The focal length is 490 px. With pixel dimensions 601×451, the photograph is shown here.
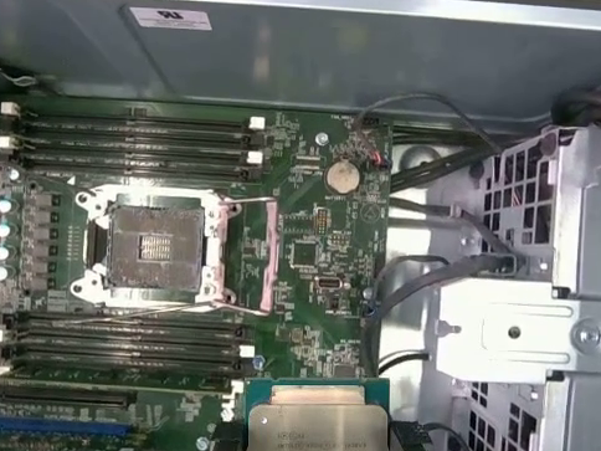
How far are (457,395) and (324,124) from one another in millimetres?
197

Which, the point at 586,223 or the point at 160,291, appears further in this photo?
the point at 160,291

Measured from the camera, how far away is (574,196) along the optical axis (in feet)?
0.769

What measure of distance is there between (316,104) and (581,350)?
196 mm

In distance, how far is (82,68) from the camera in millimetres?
264

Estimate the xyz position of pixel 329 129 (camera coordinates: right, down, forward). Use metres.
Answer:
(0.018, -0.060, 0.313)

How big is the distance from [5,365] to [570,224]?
1.039 ft

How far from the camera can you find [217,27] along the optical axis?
205 millimetres

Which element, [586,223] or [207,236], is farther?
[207,236]

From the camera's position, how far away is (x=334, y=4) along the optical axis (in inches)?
6.46

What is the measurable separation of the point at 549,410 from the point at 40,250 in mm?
295

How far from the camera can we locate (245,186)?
0.309 metres

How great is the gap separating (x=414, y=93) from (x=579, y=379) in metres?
0.164

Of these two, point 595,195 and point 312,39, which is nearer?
point 312,39

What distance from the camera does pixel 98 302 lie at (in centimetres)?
29.8

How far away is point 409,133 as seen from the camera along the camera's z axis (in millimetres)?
330

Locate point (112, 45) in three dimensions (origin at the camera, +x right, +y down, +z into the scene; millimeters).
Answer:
(-87, -83, 228)

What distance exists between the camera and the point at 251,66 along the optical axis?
0.809ft

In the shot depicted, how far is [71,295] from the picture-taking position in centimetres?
30.2

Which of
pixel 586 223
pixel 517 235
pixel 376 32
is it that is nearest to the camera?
pixel 376 32

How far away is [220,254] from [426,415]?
17.2 cm

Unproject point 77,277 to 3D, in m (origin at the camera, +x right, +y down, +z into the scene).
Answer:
(-0.140, 0.033, 0.302)

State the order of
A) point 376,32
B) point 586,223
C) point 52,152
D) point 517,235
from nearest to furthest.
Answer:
point 376,32
point 586,223
point 517,235
point 52,152
